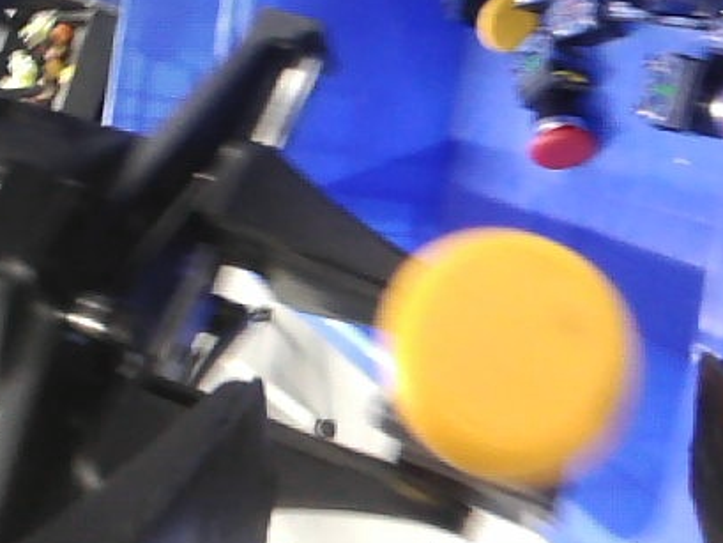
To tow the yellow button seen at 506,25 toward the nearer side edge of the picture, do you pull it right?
Yes
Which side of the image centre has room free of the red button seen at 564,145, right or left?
Left
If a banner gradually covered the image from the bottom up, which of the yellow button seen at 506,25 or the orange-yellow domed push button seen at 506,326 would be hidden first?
The orange-yellow domed push button
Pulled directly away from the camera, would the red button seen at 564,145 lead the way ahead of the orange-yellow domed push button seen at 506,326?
Yes
